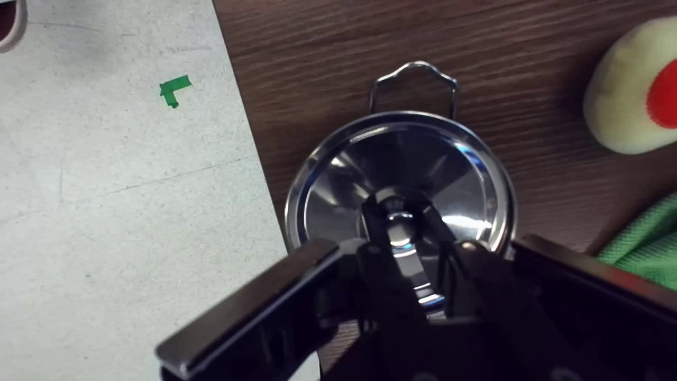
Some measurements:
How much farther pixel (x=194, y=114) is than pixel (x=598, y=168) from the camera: 681 millimetres.
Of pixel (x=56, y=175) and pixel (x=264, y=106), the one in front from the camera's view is pixel (x=264, y=106).
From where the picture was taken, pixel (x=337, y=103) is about 184 millimetres away.
